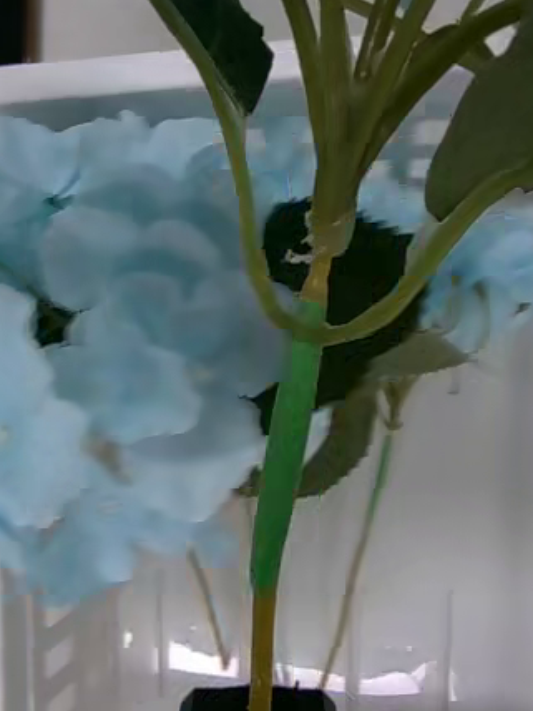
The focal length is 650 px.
How far is it from pixel (503, 459) over to pixel (397, 426) (millimeters)?
56
Is pixel (477, 544) at a shallower depth than pixel (163, 105)? (yes/no)
No.
What's the depth to pixel (515, 675) (millimeters)?
327
Work out how far pixel (444, 532) is from the camera's viewpoint. Measure in millimeters.
333
what is distance of pixel (503, 459) to the camera
Measure in millimeters.
328
Report the point-to-point distance between pixel (477, 544) and pixel (515, 675). Measure in millimeters.
71
Where along the depth axis is pixel (386, 489), counting from the camera (millimeters)?
338
